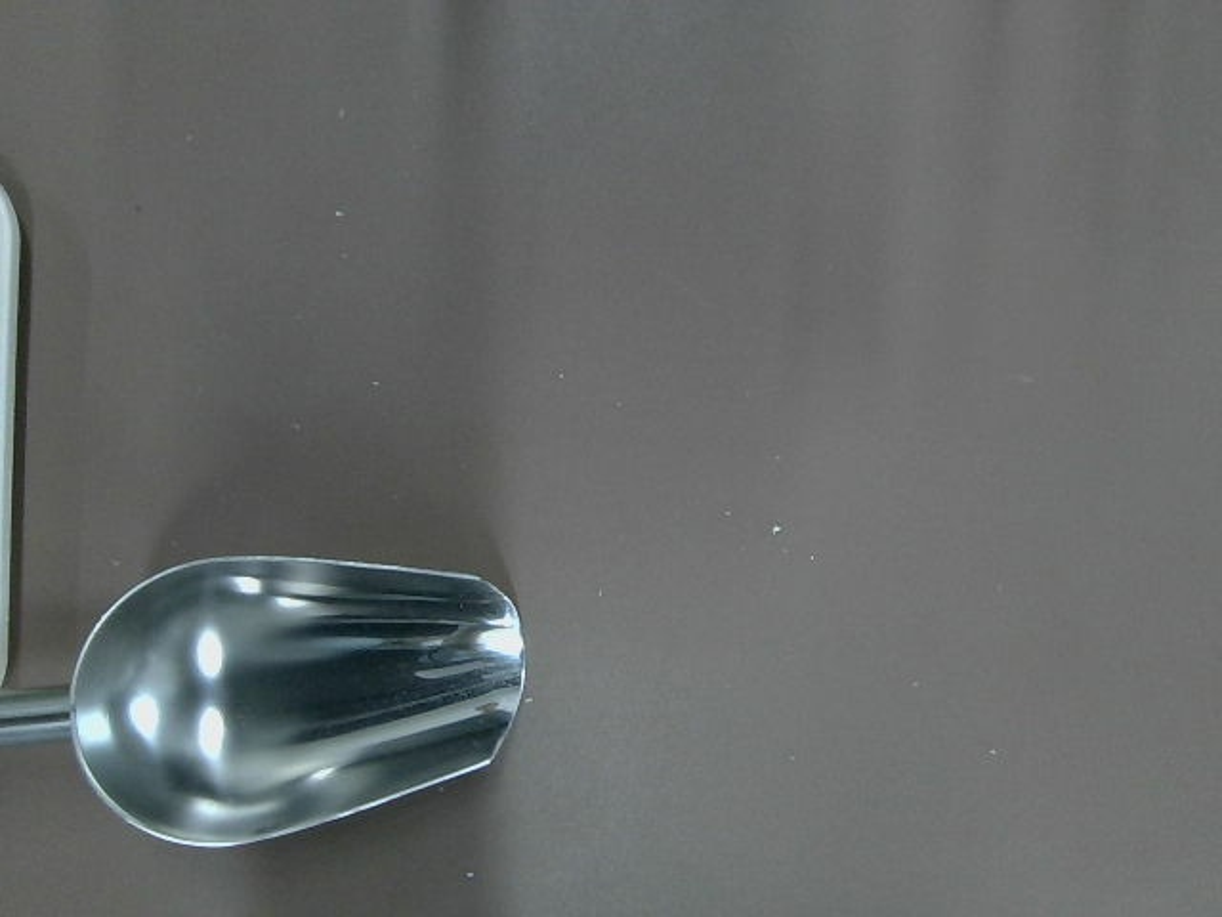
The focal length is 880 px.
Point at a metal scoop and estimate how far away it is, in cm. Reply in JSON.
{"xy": [289, 696], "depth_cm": 31.2}
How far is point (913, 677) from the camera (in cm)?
34.1
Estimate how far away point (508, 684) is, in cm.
33.3
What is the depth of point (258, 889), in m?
0.340
